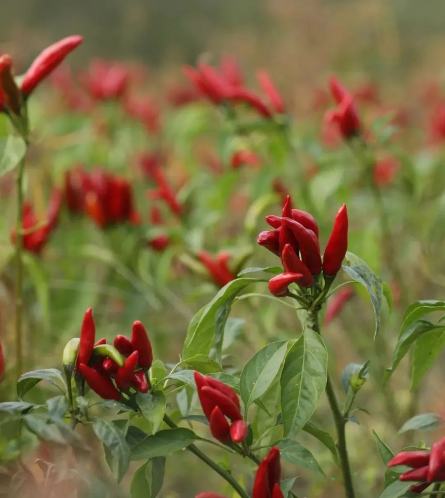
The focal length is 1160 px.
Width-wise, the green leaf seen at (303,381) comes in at 0.03 m.
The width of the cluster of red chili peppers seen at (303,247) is 0.06 m.
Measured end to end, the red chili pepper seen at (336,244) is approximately 0.05 m.
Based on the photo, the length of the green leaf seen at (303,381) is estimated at 0.07 m.
